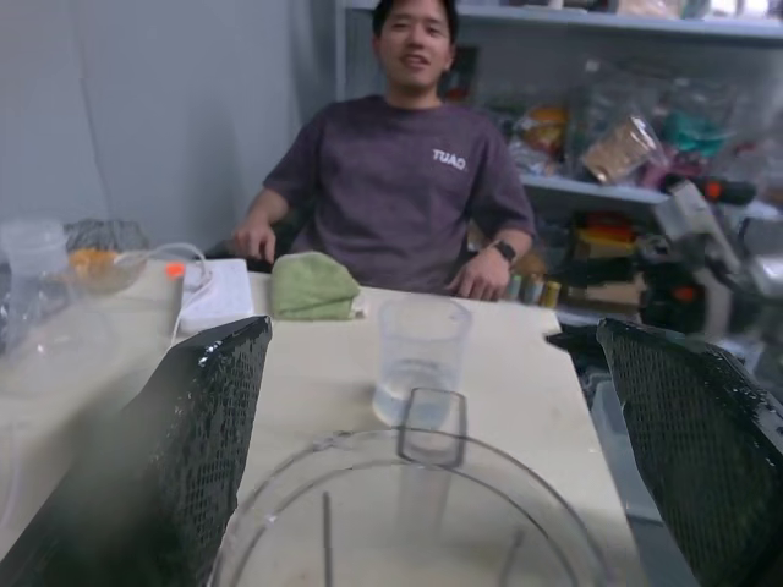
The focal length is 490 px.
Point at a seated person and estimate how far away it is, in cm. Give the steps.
Pixel: (411, 184)
Endpoints: (319, 111), (534, 233)
Apparent size = sqrt((534 - 319)^2 + (233 - 111)^2) = 247 px
Physical size ≈ 54.1 cm
Distance from the camera = focal length * physical size / apparent size = 490 * 54.1 / 247 = 107.3 cm
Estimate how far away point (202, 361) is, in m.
0.07
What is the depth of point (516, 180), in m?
1.04
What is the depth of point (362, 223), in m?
1.02
